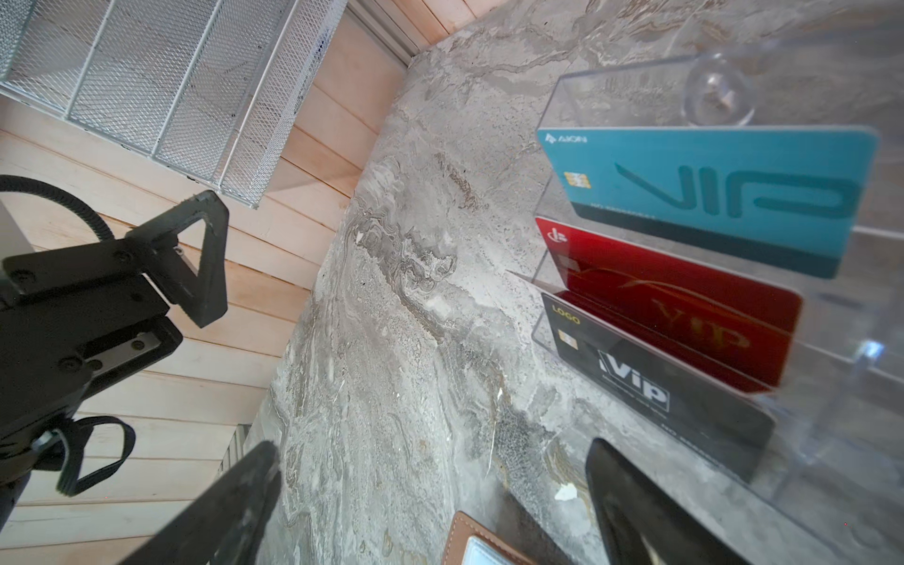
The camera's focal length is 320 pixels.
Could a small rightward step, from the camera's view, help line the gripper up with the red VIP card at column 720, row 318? yes
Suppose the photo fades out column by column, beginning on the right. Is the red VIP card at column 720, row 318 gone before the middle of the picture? yes
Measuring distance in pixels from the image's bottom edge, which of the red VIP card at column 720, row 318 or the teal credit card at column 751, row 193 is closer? the red VIP card
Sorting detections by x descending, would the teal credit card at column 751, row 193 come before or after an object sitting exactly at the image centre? before
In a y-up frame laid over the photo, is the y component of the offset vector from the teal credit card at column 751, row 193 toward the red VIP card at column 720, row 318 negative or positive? negative
